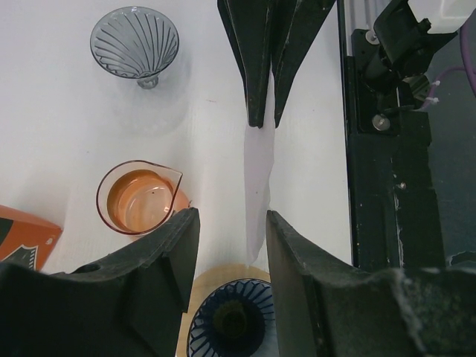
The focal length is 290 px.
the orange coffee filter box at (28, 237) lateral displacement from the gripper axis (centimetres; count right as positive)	-23.0
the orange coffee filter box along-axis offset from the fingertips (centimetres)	6.6
